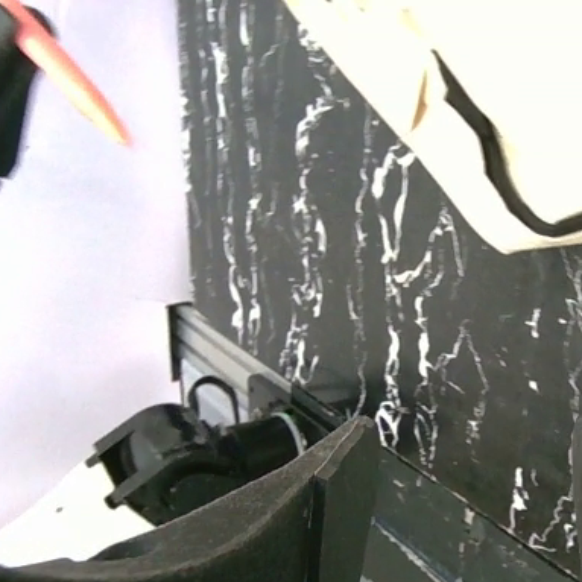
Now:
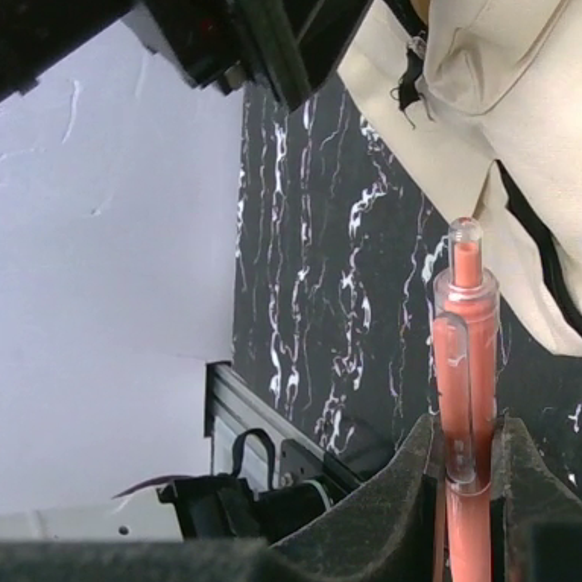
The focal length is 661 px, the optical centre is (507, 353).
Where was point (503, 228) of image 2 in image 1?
[445, 125]
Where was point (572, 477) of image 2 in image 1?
[533, 385]
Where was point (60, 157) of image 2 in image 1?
out of view
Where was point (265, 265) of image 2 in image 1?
[216, 197]
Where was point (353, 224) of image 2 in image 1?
[300, 143]
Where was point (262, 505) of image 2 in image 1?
[228, 437]
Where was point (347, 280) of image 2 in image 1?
[299, 204]
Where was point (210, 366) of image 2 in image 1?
[171, 308]
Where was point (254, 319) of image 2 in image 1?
[210, 255]
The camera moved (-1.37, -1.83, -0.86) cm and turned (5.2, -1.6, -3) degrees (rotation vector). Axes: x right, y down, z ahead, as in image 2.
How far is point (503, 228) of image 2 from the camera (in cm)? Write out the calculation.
Same point in image 1: (445, 125)
Lens distortion: small
Corrected for the turn = (445, 125) rotated by (-5.2, 1.6, 3) degrees = (475, 188)
Shift in y = 188 - 228 = -40 px
Pixels from centre = 188 - 353 = -165 px
Depth = (focal length * move down - pixels from centre * move ahead) / shift = (661 * (-1.83) - (-165) * (-0.86)) / (-40) = (-1209.63 - 141.9) / (-40) = -1351.53 / (-40) = 33.8 cm
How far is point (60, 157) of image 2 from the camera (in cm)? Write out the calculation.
Same point in image 1: out of view, so can't triangulate
Depth ~ 62.7 cm
